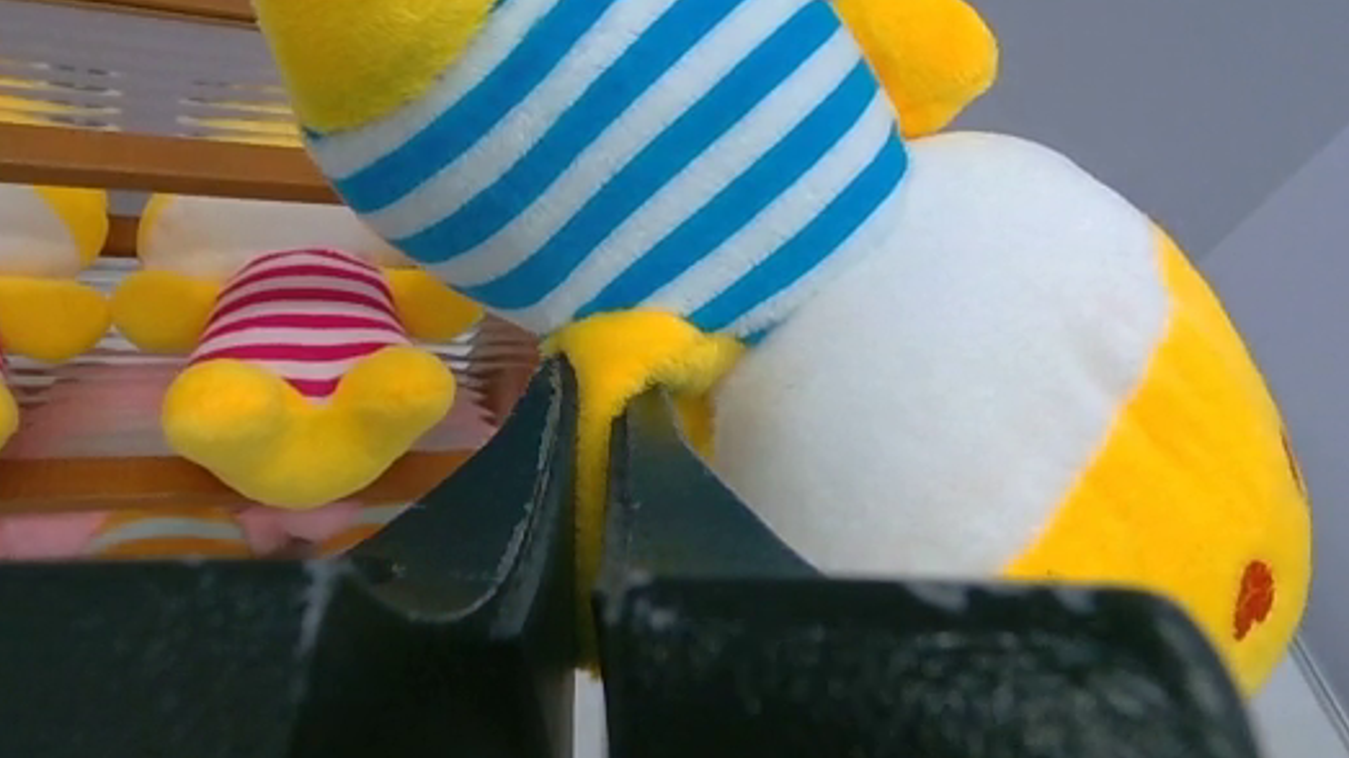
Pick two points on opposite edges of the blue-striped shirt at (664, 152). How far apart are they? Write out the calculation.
Actual size ≈ 5.6 cm
Edge pixels: (495, 9), (816, 281)
Apparent size = √((816 − 495)² + (281 − 9)²) = 421 px
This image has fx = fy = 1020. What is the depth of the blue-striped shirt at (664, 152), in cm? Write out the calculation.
Depth = focal length × actual size ÷ apparent size = 1020 × 5.6 ÷ 421 = 13.6 cm
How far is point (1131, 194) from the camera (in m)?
0.801
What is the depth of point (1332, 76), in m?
0.739
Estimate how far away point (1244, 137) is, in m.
0.775
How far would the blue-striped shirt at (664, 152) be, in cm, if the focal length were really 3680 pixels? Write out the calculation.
Depth = focal length × actual size ÷ apparent size = 3680 × 5.6 ÷ 421 = 49.0 cm
